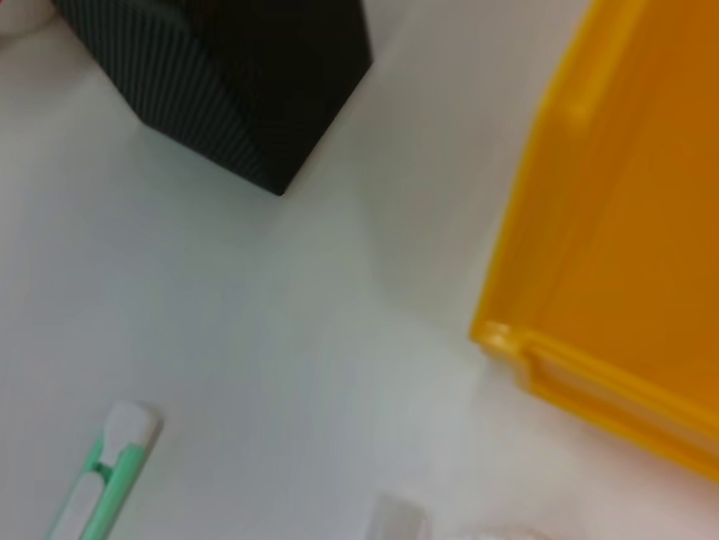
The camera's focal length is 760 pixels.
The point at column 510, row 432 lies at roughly 0.248 meters from the camera.
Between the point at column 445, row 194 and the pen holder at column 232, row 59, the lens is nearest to the pen holder at column 232, row 59.
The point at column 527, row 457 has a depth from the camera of 0.244 meters.
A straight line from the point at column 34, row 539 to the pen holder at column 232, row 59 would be 0.170 meters long.
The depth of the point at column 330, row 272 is 0.276 meters.
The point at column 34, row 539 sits 0.253 meters from the camera.
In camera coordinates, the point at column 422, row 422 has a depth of 0.252 meters.
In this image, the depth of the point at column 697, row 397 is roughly 0.242 meters.
